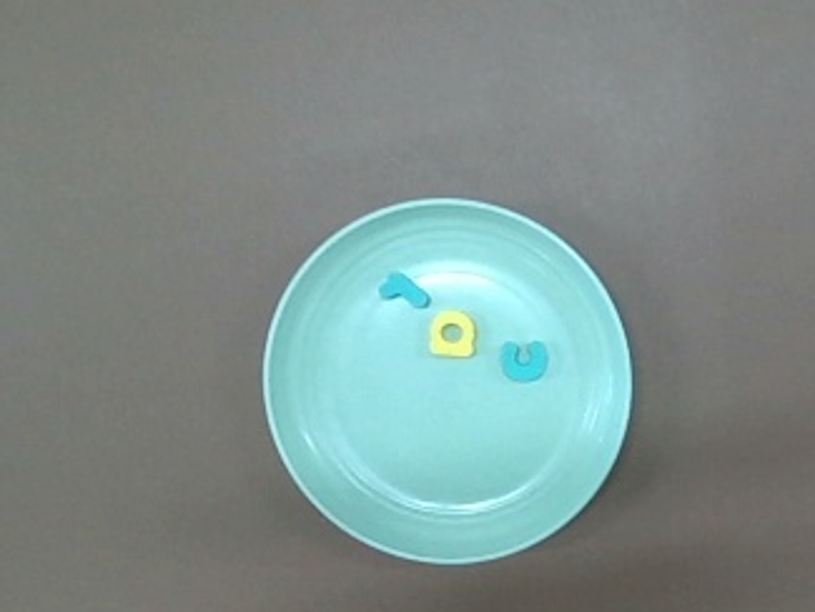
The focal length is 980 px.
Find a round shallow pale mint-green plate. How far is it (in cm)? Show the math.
Location: (442, 460)
Endpoints: (264, 381), (630, 381)
Size in the image = 630 − 264 = 366 px
True size ≈ 19.6 cm
Distance from the camera = focal length × true size ÷ size in the image = 980 × 19.6 ÷ 366 = 52.5 cm
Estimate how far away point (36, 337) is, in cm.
54.4
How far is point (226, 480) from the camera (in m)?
0.555
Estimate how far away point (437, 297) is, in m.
0.531
